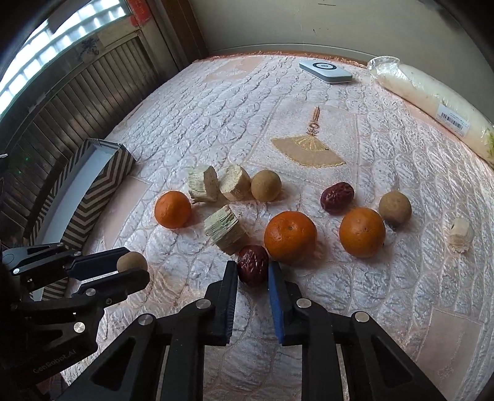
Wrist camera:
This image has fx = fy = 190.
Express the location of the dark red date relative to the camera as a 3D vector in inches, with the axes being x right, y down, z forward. (0.1, 1.1, 4.5)
